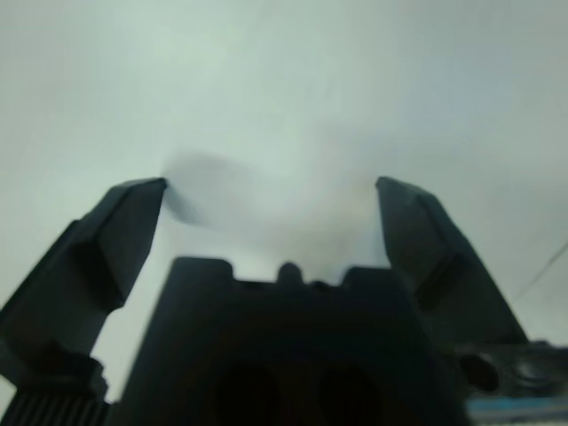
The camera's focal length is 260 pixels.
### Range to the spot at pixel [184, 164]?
Somewhere near 11.7 cm.

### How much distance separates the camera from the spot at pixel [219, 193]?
Roughly 12.1 cm from the viewpoint.

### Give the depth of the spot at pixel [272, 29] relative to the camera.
Maybe 10.2 cm.

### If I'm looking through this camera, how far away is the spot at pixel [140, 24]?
10.0 cm.

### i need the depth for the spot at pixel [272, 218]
Depth: 12.6 cm.

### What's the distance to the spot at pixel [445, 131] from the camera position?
11.5 cm or so.

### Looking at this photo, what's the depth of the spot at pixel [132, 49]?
Somewhere near 10.3 cm.

